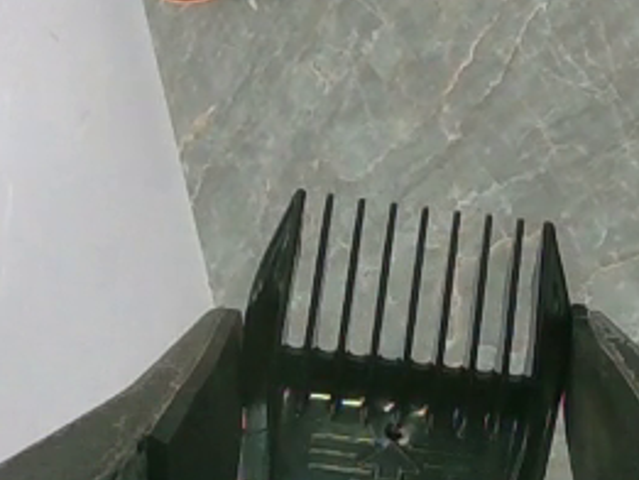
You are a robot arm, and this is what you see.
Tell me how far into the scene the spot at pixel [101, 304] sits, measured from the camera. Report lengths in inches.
I'd estimate 30.5 inches.

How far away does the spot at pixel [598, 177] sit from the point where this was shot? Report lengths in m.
Around 0.428 meters.

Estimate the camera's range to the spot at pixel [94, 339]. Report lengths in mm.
Depth: 768 millimeters.

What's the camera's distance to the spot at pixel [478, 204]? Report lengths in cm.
It's about 49.5 centimeters away.

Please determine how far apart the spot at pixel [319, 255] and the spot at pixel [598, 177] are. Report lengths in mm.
310 millimeters

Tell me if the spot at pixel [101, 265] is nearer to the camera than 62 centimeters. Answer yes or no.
No.

